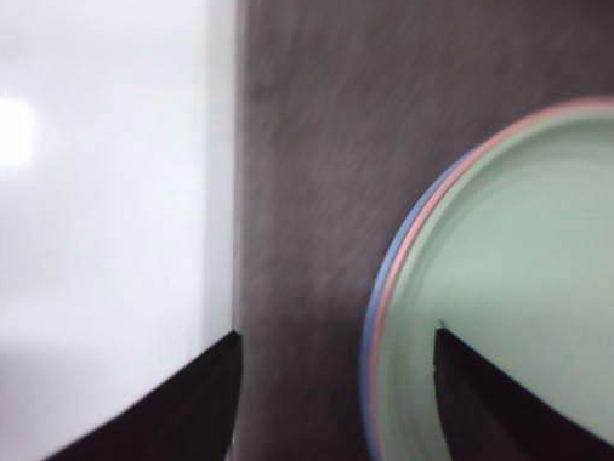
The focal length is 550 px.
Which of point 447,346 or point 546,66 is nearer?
point 447,346

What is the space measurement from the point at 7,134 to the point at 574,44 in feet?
0.783

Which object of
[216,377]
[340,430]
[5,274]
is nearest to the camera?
[216,377]

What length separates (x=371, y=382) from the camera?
21.8 cm

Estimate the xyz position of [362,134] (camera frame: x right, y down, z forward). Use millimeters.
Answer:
(23, -40, 225)

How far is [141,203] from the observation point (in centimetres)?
20.6

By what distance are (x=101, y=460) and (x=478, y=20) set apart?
22.5cm

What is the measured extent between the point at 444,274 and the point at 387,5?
0.115 m

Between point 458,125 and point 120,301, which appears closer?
point 120,301

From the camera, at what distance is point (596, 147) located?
0.235 metres

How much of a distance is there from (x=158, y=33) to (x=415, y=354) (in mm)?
161

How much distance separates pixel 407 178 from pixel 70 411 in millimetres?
156

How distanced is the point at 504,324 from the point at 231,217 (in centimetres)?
12.8

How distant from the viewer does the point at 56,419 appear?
20.1cm

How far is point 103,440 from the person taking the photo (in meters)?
0.082

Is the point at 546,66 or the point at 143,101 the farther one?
the point at 546,66

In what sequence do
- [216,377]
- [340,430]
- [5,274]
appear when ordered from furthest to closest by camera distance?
[340,430], [5,274], [216,377]

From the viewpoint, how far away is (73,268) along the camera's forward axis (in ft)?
0.661

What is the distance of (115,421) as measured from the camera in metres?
0.087

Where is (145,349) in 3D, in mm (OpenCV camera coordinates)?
(-60, 44, 208)

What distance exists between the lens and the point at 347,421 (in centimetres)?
22.7

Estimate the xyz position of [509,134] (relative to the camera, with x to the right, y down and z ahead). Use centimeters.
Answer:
(8.2, -3.9, 21.7)

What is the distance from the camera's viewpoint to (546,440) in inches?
2.96
